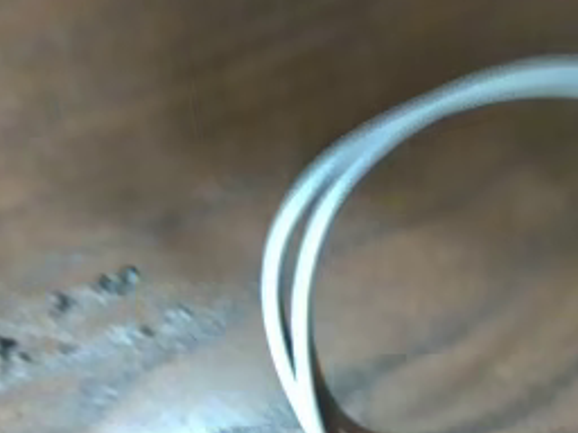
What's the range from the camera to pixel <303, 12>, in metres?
0.14 m
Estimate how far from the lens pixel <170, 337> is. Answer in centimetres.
15 cm
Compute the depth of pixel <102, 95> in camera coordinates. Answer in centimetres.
14 cm
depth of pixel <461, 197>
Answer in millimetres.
139 mm
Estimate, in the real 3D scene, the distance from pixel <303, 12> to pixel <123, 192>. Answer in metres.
0.05 m
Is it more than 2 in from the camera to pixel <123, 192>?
Yes
